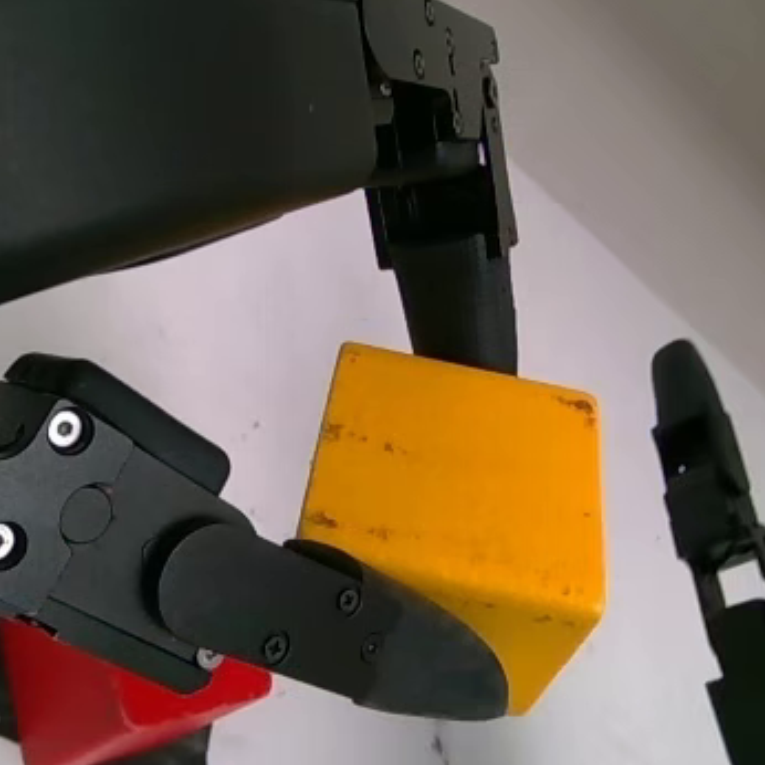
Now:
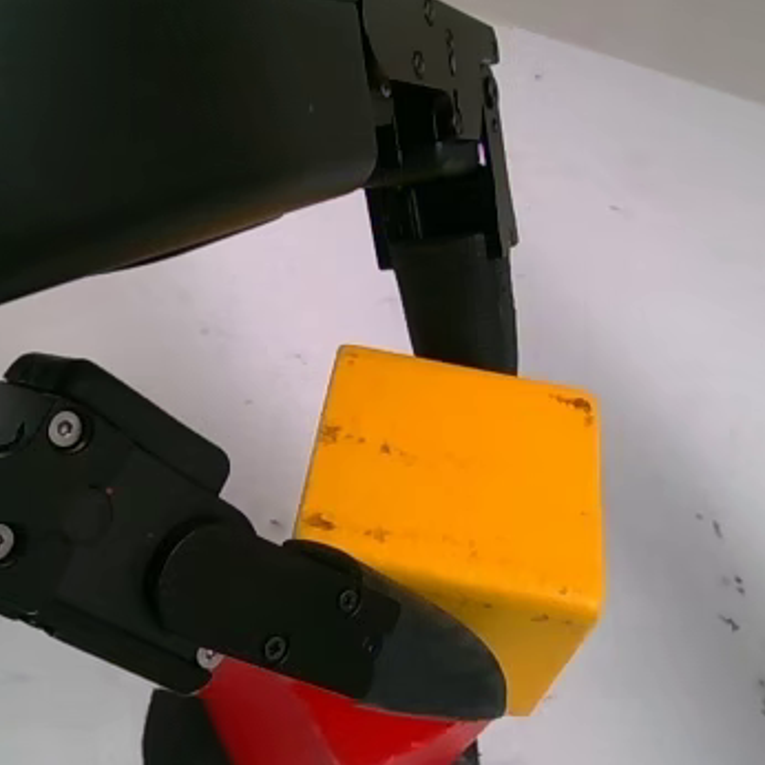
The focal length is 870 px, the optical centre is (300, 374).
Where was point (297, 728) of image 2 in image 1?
[93, 676]
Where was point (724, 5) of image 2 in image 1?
[594, 146]
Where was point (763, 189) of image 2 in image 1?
[568, 312]
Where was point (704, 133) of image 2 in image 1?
[540, 246]
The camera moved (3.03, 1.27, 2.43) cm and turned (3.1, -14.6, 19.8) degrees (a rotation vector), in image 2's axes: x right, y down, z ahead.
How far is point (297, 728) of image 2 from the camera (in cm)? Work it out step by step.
In image 1: (93, 676)
Lens distortion: small
Without the rotation = (93, 676) rotated by (-3.1, 14.6, -19.8) degrees = (435, 740)
Disparity in x = 435 - 297 = 138 px
Pixels from centre = 435 - 300 = 135 px
Depth = (focal length · move right - pixels from centre · move ahead) / disparity = (870 · 3.03 - 135 · 2.43) / 138 = (2636.1 - 328.05) / 138 = 2308.05 / 138 = 16.7 cm
